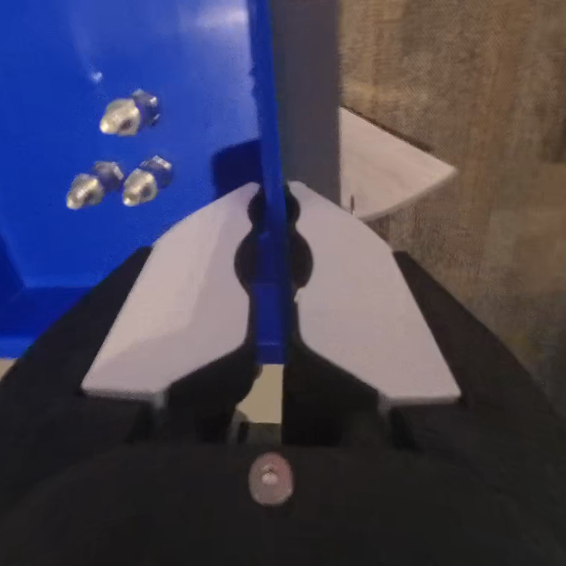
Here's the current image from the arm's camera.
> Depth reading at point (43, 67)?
approx. 0.175 meters
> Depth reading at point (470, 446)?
approx. 0.063 meters
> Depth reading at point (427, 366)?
approx. 0.072 meters
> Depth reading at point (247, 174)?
approx. 0.196 meters
